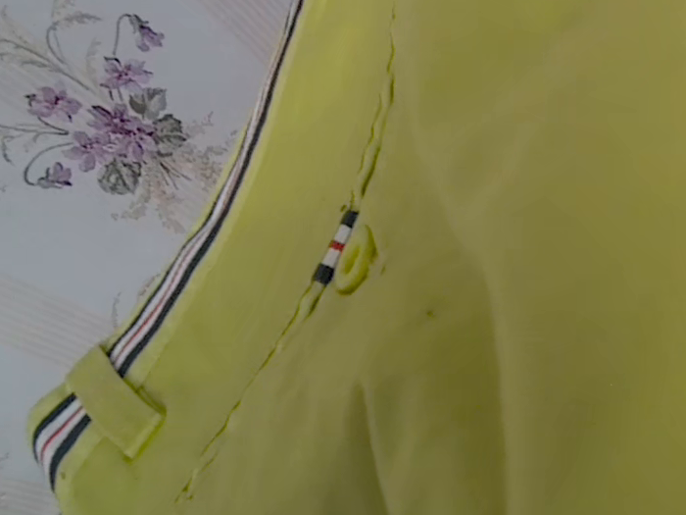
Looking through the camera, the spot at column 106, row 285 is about 19.5 inches away.
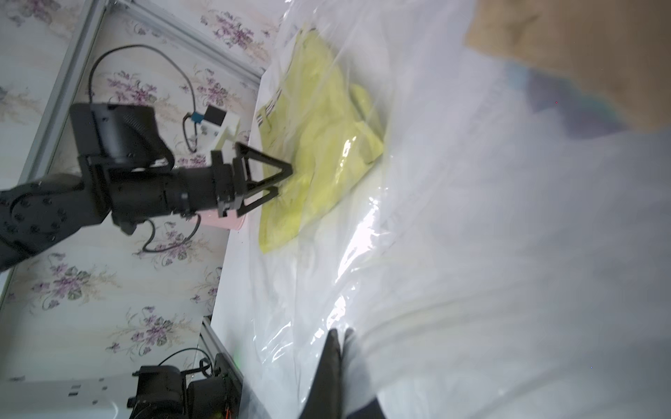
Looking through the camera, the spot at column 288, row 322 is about 13.1 inches away.
